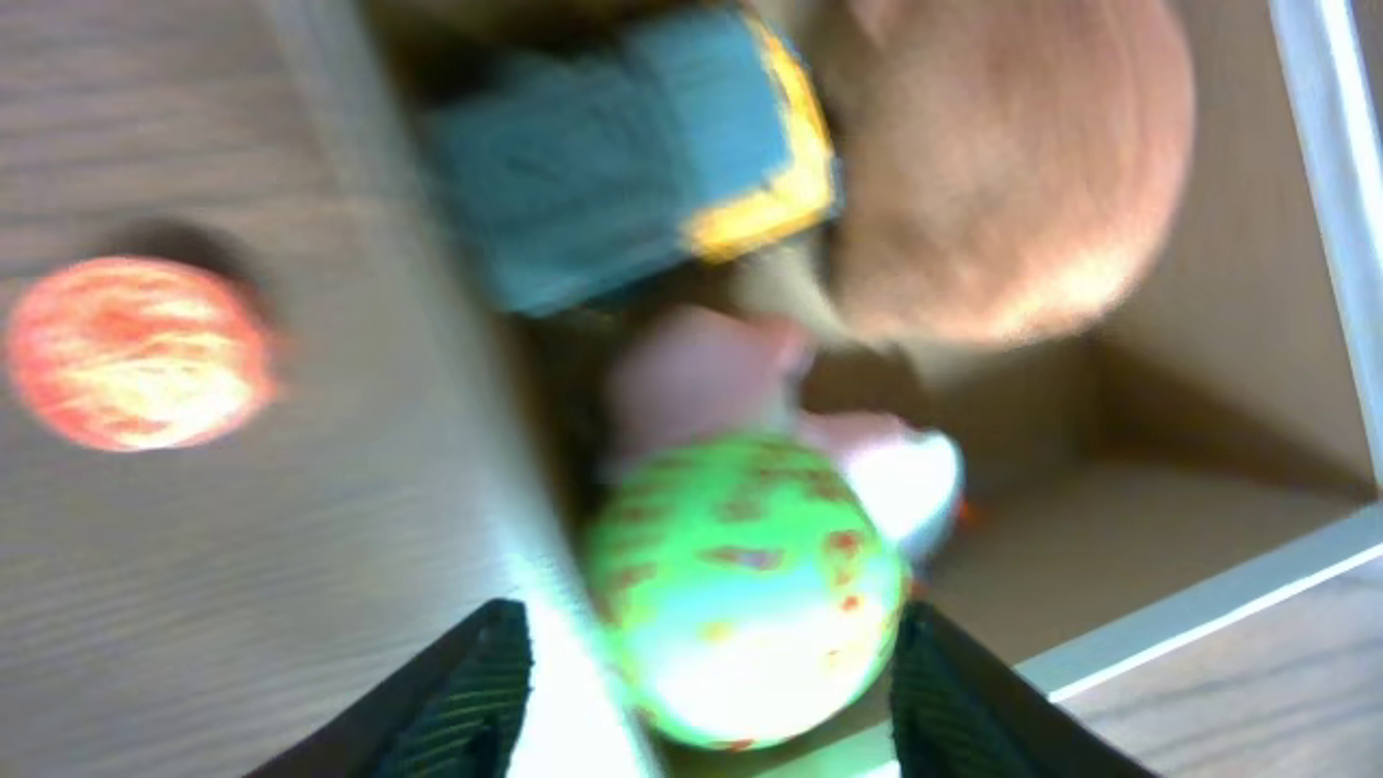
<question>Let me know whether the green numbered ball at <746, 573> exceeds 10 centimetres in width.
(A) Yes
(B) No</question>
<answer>B</answer>
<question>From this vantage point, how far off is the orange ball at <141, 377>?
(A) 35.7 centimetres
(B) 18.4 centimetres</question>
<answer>B</answer>
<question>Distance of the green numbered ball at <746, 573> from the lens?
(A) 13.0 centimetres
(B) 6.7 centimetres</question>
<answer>A</answer>
